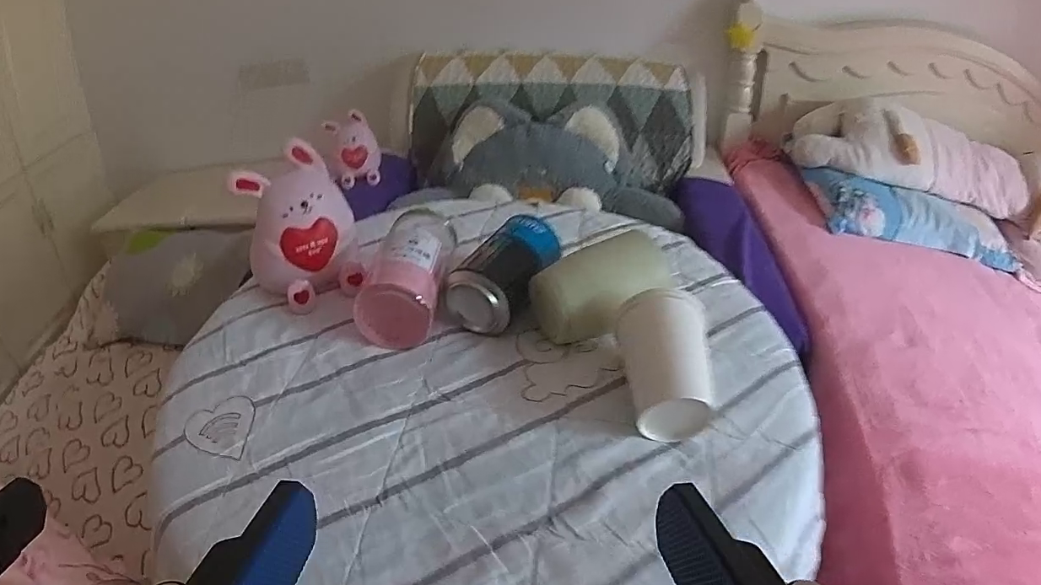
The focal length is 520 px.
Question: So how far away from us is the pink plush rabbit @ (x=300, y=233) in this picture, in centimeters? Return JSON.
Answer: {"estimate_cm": 45.7}

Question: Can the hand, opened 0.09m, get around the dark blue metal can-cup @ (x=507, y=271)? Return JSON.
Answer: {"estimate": true}

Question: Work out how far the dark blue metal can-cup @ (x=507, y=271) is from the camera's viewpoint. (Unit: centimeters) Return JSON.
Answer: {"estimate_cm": 42.1}

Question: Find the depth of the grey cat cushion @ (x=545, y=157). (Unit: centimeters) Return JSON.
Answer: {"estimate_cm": 100.5}

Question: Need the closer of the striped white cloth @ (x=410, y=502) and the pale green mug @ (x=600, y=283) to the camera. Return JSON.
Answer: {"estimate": "striped white cloth"}

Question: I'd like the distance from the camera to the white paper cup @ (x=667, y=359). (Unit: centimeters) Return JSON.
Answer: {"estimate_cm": 32.9}

